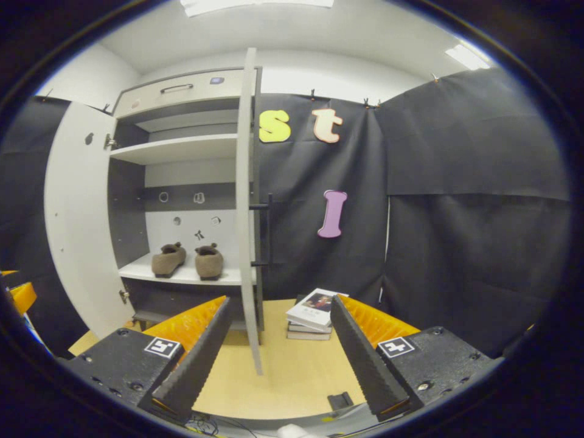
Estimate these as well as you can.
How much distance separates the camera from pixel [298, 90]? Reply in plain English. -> Looking through the camera, pixel [298, 90] is about 98.2cm away.
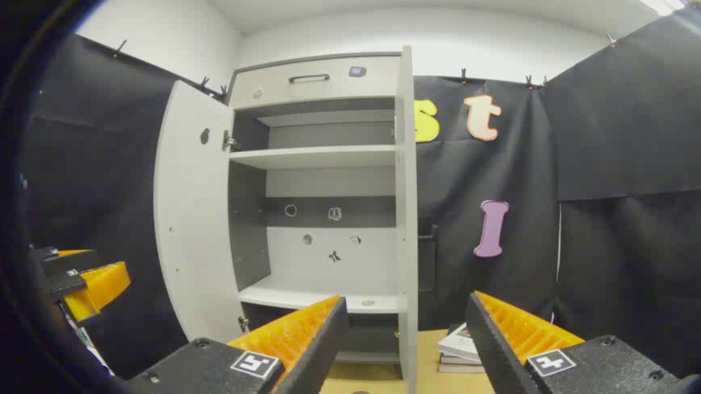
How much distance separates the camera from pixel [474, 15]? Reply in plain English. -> Looking through the camera, pixel [474, 15] is about 133.3cm away.
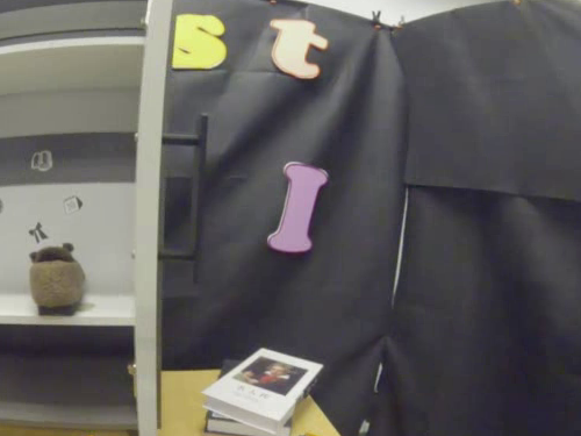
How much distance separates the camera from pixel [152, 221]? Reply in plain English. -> Looking through the camera, pixel [152, 221] is about 23.2cm away.
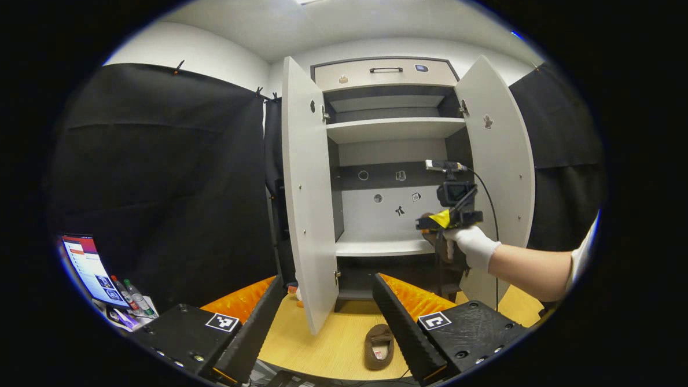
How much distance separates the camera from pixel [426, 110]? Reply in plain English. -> Looking through the camera, pixel [426, 110] is about 76.3cm away.
